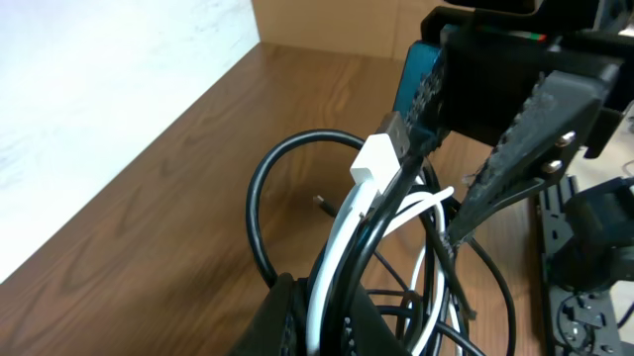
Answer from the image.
[request] What distance is the point at (491,135) from the camera at?
[reply] 7.1 in
[request] Can you tell me which is farther away, the point at (449,43) or the point at (373,222)?
[reply] The point at (449,43)
[request] distance from camera to the point at (206,317)?
[reply] 16.9 in
[request] Quick one: depth of the point at (375,320)?
[reply] 2.6 in
[request] In three-dimensional space, how far apart are the point at (491,135) and the point at (13,138)?
[reply] 23.5 in
